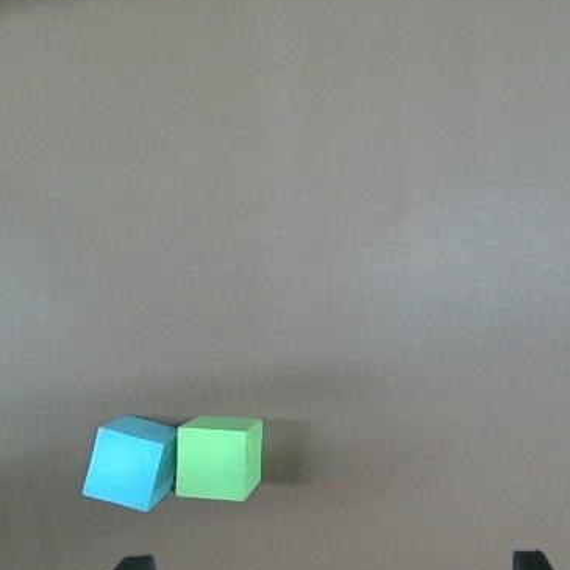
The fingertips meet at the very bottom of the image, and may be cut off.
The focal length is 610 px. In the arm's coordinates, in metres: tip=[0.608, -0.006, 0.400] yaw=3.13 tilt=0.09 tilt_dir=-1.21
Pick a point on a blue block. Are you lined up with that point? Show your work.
Blue block: at (131, 467)
Spot straight below the gripper: (375, 389)
Gap right in the image: about -0.207 m
Gap up in the image: about -0.058 m
Image right, in the arm's axes = (cos(yaw), sin(yaw)) = (cos(3.13), sin(3.13)) = (-1.000, 0.012)
Image up, in the arm's axes = (-sin(yaw), cos(yaw)) = (-0.012, -1.000)
Move = gap right * image right + gap up * image up = -0.207 * (-1.000, 0.012) + (-0.058) * (-0.012, -1.000) = (0.208, 0.056) m
Target = tip + move = (0.608, -0.006) + (0.208, 0.056) = (0.816, 0.050) m
Length of the move = sqrt(0.208^2 + 0.056^2) = 0.215 m
Lined up (within 0.02 m)? 0.215 >= 0.02, so no
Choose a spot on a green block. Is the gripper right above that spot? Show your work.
Green block: at (219, 448)
Spot straight below the gripper: (375, 389)
Gap right in the image: about -0.132 m
Gap up in the image: about -0.043 m
Image right, in the arm's axes = (cos(yaw), sin(yaw)) = (cos(3.13), sin(3.13)) = (-1.000, 0.012)
Image up, in the arm's axes = (-sin(yaw), cos(yaw)) = (-0.012, -1.000)
Move = gap right * image right + gap up * image up = -0.132 * (-1.000, 0.012) + (-0.043) * (-0.012, -1.000) = (0.133, 0.041) m
Target = tip + move = (0.608, -0.006) + (0.133, 0.041) = (0.741, 0.035) m
Length of the move = sqrt(0.133^2 + 0.041^2) = 0.139 m
Lined up (within 0.02 m)? 0.139 >= 0.02, so no
